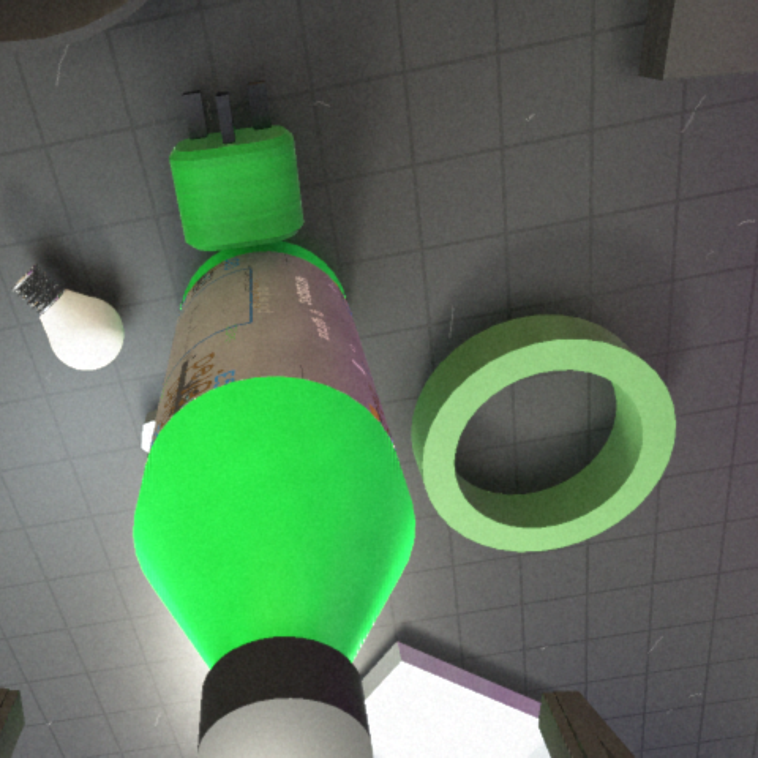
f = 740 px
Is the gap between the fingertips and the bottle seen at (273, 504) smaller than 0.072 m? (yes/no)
Yes
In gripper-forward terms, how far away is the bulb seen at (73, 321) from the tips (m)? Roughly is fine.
0.15 m
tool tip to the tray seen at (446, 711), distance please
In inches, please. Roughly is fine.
12 in
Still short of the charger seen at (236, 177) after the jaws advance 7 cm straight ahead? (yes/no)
Yes
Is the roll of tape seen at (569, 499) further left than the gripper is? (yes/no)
No
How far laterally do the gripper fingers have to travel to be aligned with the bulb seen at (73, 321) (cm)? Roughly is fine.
Left: 7 cm
